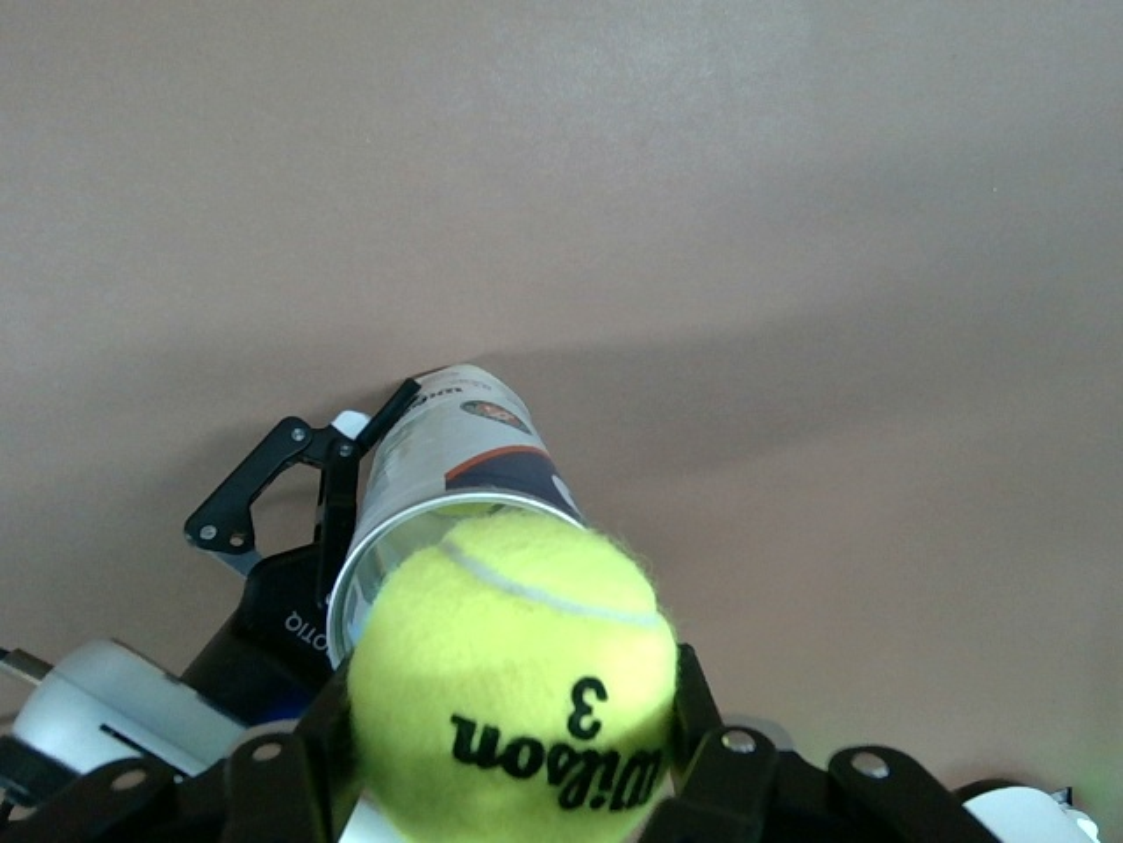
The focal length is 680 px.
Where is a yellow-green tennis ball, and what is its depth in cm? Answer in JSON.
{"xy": [516, 654], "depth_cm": 11.3}
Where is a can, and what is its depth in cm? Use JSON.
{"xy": [465, 455], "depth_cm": 19.6}
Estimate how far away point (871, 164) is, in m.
0.372
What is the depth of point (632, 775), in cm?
11.5
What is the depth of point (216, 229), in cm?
32.0
